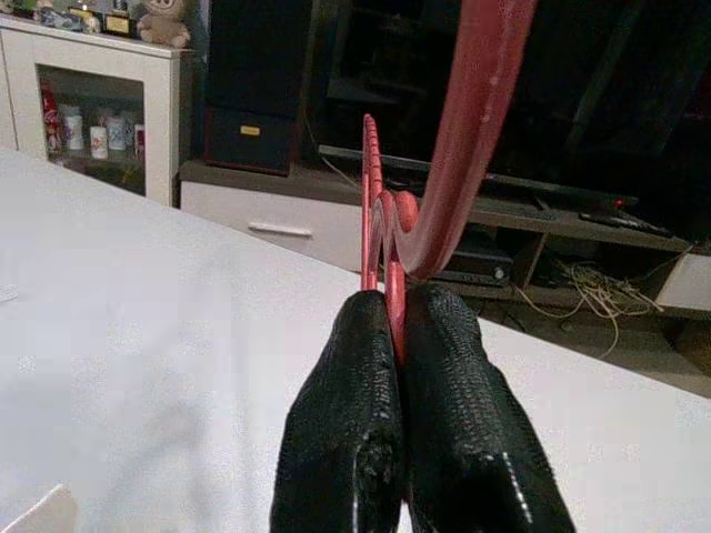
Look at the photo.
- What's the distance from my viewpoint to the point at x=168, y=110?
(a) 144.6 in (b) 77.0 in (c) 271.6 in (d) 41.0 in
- (d)
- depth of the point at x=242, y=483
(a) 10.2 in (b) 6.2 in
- (a)
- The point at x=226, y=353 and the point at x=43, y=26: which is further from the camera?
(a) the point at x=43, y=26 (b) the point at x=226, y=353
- (a)
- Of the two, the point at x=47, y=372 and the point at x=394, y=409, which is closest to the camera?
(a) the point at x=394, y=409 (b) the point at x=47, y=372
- (a)
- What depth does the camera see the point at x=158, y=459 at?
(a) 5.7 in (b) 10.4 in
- (b)
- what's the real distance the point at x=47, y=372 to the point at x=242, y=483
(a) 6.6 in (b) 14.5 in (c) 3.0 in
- (a)
